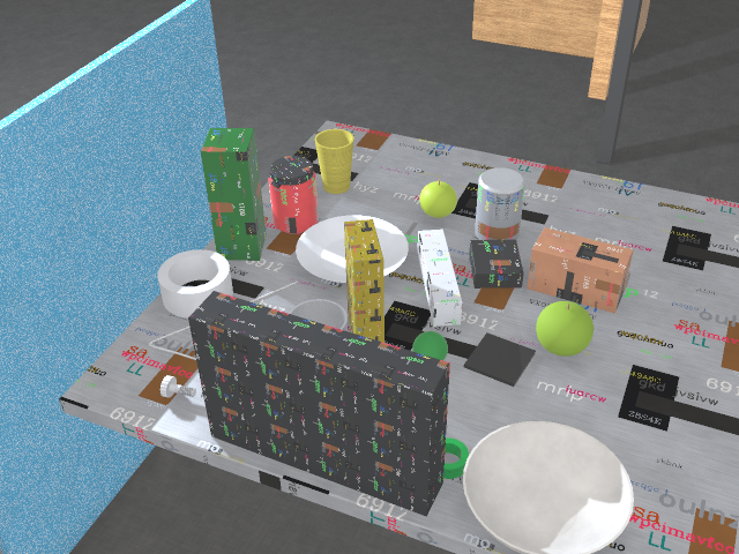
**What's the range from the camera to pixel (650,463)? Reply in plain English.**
The distance between the camera and pixel (650,463) comes out to 1081 mm.

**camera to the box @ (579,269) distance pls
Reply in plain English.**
Along the camera's viewing axis, the box @ (579,269) is 1282 mm out.

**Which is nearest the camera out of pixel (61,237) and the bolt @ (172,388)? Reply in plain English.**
In this photo, of pixel (61,237) and the bolt @ (172,388), the one closer to the camera is the bolt @ (172,388).

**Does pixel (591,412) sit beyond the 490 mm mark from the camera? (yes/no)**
yes

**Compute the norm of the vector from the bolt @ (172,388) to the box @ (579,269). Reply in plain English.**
A straight line from the bolt @ (172,388) to the box @ (579,269) would be 605 mm long.

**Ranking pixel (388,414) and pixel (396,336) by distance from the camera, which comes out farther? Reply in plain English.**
Comparing how far pixel (388,414) and pixel (396,336) are from the camera, the farther is pixel (396,336).

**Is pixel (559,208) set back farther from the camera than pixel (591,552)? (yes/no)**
yes

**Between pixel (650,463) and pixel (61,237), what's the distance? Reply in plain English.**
Pixel (650,463) and pixel (61,237) sit about 1015 mm from each other.

